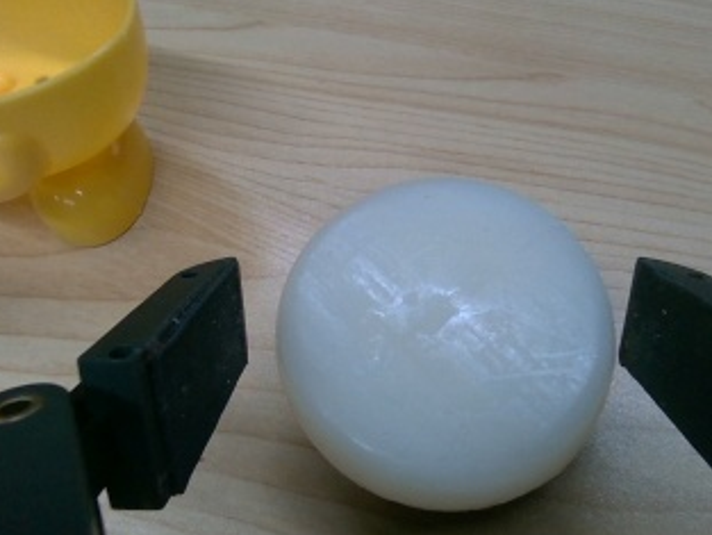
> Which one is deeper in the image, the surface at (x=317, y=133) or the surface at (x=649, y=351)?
surface at (x=317, y=133)
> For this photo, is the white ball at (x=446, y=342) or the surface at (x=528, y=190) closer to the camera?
white ball at (x=446, y=342)
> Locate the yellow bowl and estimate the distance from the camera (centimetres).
(x=28, y=99), 10.2 centimeters
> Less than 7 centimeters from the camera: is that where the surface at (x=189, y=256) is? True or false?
False.
